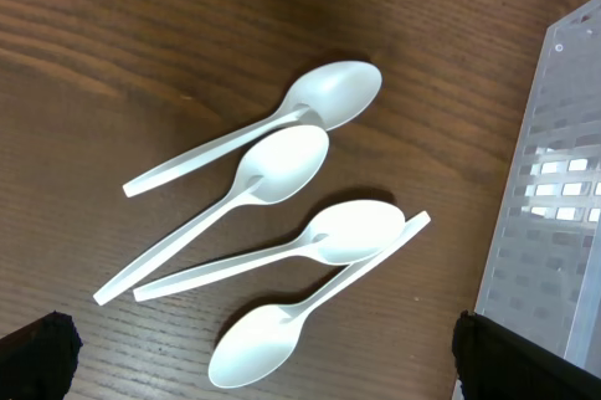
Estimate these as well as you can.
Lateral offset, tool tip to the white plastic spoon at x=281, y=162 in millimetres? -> 13 mm to the right.
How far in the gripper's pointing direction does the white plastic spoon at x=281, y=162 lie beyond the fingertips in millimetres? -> Roughly 155 mm.
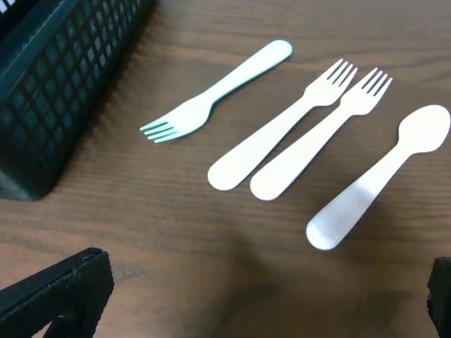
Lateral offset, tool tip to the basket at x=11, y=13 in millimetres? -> 224 mm to the left.
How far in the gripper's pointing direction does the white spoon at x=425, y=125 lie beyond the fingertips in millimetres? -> Roughly 190 mm.
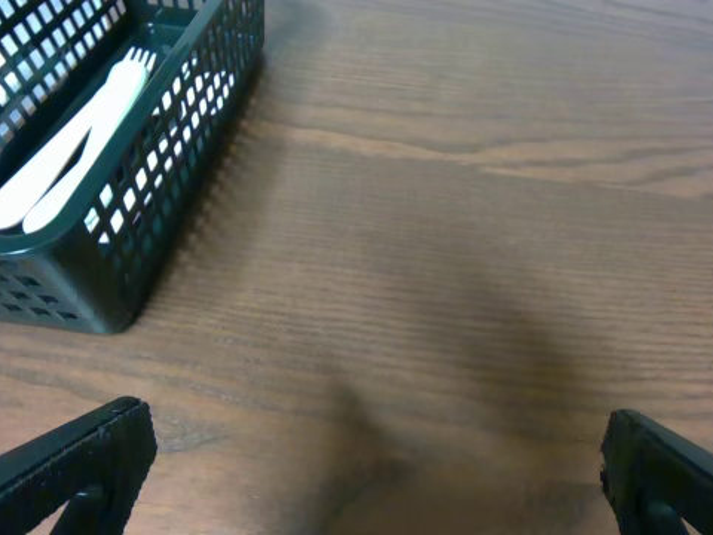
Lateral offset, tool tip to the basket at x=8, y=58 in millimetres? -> 208 mm to the left.
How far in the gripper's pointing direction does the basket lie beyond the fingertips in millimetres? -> Roughly 220 mm.
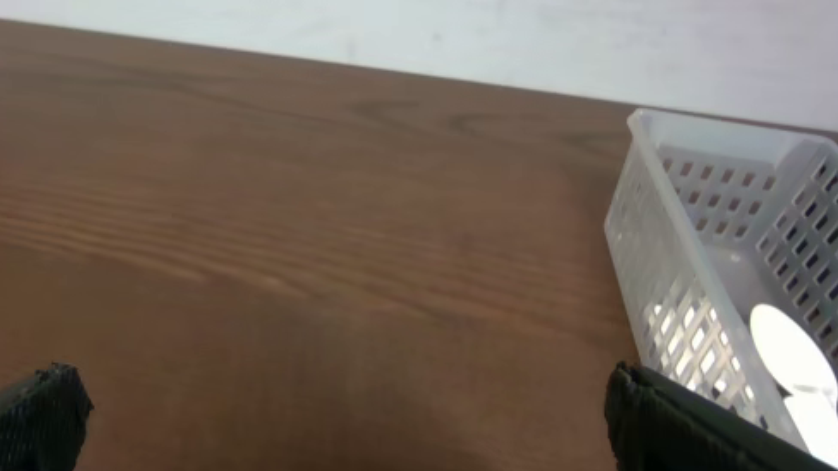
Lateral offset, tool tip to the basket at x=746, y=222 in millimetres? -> 284 mm to the right.
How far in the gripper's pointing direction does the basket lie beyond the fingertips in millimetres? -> Roughly 269 mm.
